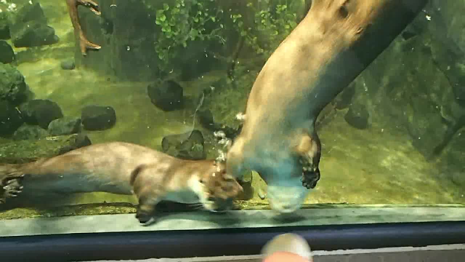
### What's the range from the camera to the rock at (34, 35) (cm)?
260 cm.

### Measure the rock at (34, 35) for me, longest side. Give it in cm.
It's 18 cm long.

